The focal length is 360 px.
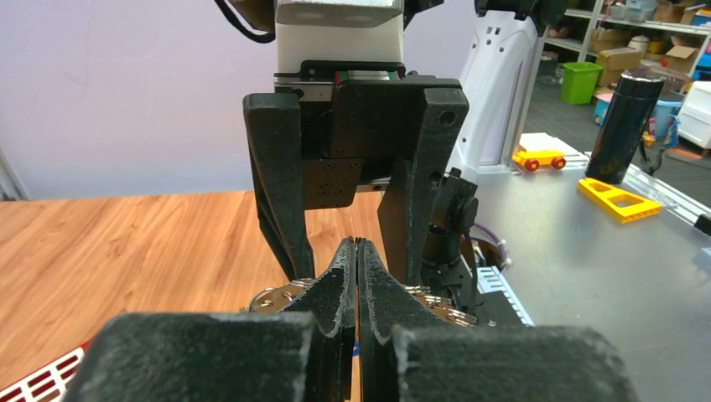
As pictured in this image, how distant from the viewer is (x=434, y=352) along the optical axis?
3.3cm

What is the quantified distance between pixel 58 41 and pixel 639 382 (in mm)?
941

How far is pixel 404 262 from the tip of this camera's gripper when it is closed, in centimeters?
5.2

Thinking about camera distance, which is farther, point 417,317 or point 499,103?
point 499,103

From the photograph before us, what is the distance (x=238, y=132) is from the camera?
718 millimetres

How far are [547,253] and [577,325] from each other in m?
0.137

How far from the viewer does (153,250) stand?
54.7cm

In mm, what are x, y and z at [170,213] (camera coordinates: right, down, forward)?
(-337, 16, 634)

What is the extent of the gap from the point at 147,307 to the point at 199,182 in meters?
0.365

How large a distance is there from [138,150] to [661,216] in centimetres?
98.2

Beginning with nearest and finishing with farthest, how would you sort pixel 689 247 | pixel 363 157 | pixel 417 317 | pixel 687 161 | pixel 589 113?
pixel 417 317 → pixel 363 157 → pixel 689 247 → pixel 687 161 → pixel 589 113

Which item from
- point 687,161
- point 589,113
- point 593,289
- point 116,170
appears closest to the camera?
point 593,289

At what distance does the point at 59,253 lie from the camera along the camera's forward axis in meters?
0.537

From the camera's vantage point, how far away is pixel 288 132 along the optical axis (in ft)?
0.487

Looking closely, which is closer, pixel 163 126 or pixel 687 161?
pixel 163 126

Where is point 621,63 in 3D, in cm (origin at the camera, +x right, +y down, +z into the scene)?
(258.6, -140.8, 356.8)

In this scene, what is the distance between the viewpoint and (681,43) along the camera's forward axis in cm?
331.1

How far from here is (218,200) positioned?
0.668 meters

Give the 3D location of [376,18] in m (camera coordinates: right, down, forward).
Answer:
(0.005, -0.068, 0.133)

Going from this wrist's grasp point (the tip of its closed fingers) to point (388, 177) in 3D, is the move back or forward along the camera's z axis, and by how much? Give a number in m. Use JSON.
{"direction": "forward", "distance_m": 0.056}

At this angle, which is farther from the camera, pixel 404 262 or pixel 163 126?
pixel 163 126

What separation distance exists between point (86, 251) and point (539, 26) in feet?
2.268

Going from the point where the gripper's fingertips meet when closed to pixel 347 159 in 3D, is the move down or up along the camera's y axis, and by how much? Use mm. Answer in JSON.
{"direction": "up", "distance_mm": 40}

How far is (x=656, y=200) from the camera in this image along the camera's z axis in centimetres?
67.0

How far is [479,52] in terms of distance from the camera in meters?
0.424

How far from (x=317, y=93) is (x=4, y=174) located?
0.847 m

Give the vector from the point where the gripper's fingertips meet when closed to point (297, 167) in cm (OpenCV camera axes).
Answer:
(-2.7, -3.4, 1.0)
